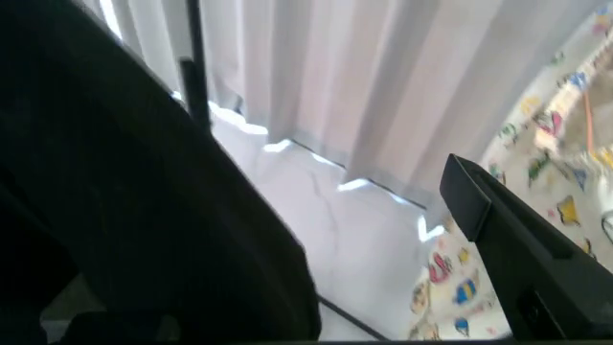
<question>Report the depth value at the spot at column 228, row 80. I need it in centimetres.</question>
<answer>About 152.0 cm</answer>
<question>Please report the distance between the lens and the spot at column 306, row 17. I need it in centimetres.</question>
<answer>About 110.9 cm</answer>
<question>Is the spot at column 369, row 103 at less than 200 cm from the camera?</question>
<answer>Yes</answer>
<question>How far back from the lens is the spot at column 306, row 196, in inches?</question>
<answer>About 53.2 in</answer>
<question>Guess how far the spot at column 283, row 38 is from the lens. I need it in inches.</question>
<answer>About 45.8 in</answer>
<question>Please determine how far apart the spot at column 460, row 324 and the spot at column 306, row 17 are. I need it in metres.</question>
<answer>About 1.047 m</answer>
